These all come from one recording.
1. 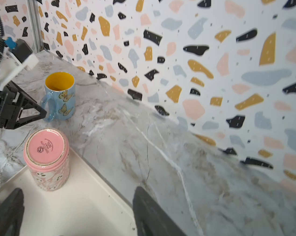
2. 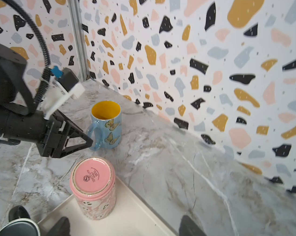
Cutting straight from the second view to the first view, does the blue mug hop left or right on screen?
Left.
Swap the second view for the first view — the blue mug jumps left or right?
Left.
